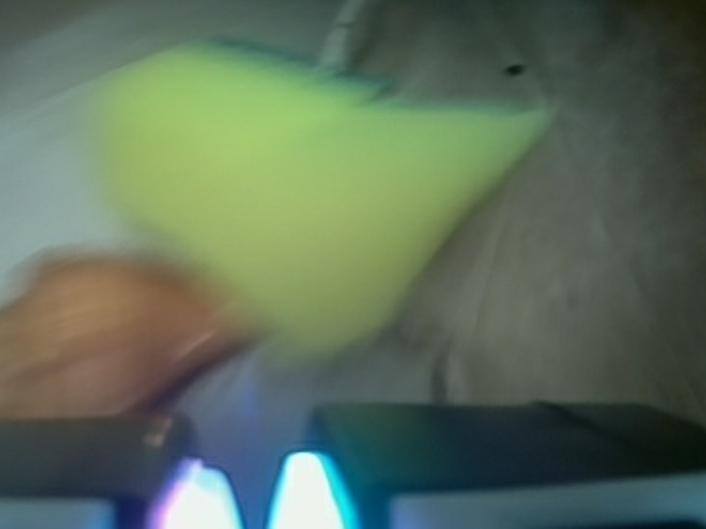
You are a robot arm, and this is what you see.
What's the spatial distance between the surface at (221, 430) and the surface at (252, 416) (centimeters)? 0.6 cm
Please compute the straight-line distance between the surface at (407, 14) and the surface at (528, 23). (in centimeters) 2.4 cm
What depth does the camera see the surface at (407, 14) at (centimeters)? 13.0 cm
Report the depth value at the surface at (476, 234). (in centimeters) 13.0 cm
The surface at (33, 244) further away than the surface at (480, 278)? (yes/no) no
